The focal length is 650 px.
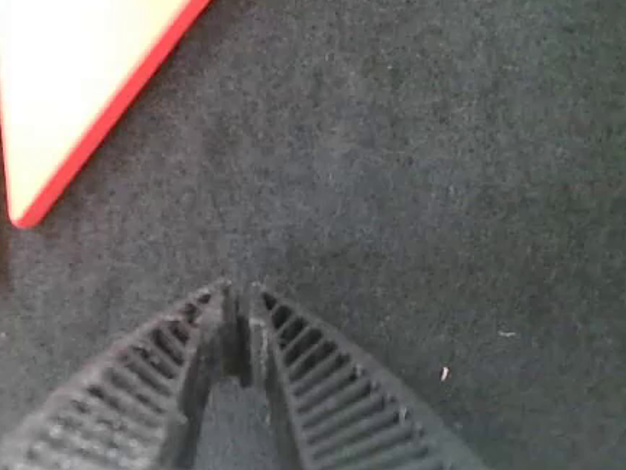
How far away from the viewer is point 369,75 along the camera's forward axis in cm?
12.5

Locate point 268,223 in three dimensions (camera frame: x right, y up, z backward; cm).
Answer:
(-0.9, 0.2, -12.6)

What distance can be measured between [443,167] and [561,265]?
0.028 meters

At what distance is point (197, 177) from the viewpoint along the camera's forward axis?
0.127m

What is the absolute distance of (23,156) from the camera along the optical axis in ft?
0.393

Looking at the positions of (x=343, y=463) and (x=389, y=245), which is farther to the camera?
(x=389, y=245)

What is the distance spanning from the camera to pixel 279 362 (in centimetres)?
10.5

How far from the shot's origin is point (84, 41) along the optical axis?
11.8 cm

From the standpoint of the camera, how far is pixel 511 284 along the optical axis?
0.123 metres

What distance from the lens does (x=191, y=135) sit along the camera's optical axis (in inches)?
5.02

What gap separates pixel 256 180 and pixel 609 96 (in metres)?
0.066

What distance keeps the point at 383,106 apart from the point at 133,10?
50 millimetres

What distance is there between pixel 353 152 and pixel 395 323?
0.033 meters

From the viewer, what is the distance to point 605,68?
0.121 m

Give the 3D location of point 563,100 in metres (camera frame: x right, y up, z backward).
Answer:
(0.046, 0.025, -0.122)

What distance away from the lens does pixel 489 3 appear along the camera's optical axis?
0.123m

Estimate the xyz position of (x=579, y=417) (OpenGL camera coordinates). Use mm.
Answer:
(47, -32, -122)

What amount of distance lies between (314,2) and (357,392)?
7.3 centimetres

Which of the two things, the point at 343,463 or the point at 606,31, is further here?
the point at 606,31

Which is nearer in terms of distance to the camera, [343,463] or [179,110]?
[343,463]

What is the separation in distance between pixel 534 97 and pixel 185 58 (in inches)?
2.62
